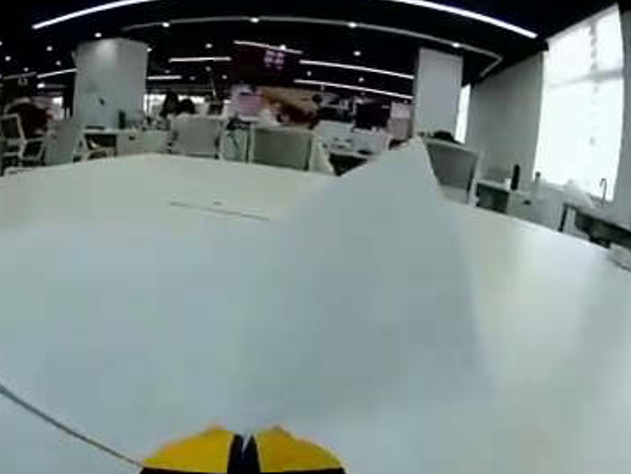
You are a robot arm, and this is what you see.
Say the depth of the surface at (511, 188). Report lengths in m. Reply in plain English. That's 3.02 metres.
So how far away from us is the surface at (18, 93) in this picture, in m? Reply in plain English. About 3.30 metres.
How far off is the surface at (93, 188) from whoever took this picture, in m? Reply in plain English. Somewhere near 0.51 metres.
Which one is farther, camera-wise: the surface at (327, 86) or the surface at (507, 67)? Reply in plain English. The surface at (327, 86), I'd say.
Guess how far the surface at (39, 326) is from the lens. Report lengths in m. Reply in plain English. Around 0.16 metres.
